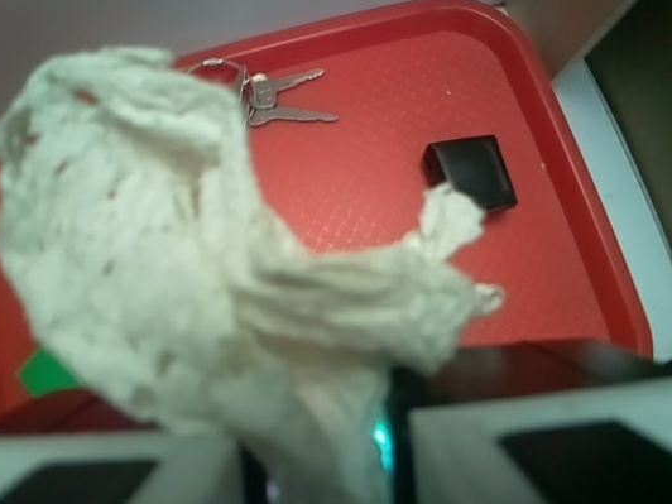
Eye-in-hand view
Question: distance the spot at (348, 4) and the spot at (345, 159)
Answer in centimeters. Return JSON.
Answer: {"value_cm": 10.4}

Question: How far off is the spot at (348, 4) from whoever took this picture (centimeters)? Return JSON.
Answer: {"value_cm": 26.9}

Question: What's the camera's distance to the spot at (475, 119) (centimeters)? Return JSON.
Answer: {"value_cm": 27.5}

